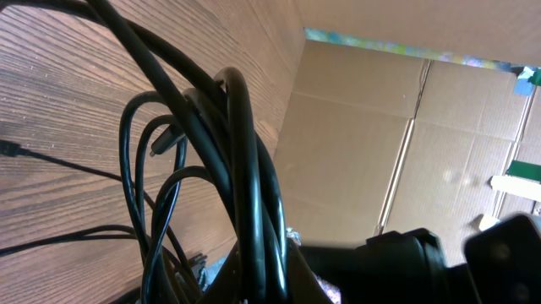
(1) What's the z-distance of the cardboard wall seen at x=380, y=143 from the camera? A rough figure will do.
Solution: 969 millimetres
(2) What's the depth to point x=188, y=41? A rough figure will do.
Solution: 426 millimetres
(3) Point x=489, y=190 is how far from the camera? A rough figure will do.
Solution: 870 millimetres
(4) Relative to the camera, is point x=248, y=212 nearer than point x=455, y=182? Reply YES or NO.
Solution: YES
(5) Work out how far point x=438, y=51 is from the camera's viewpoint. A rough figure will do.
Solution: 913 millimetres
